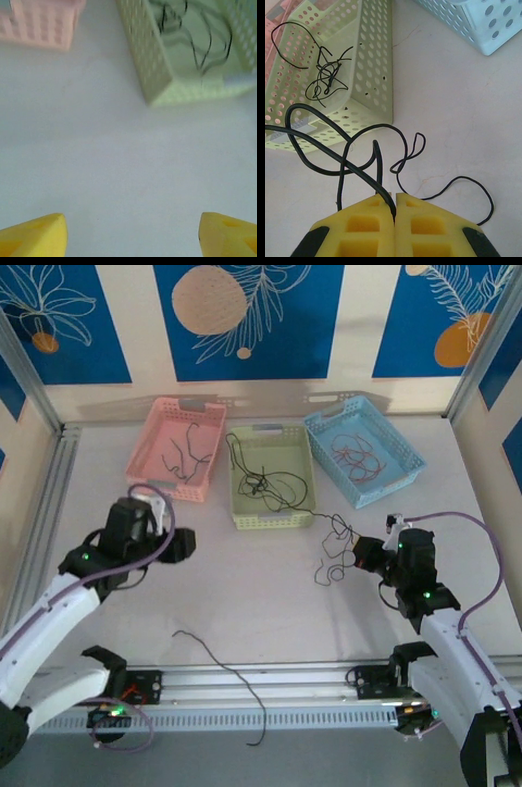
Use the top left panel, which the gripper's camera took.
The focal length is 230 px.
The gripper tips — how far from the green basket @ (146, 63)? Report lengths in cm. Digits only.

22.4

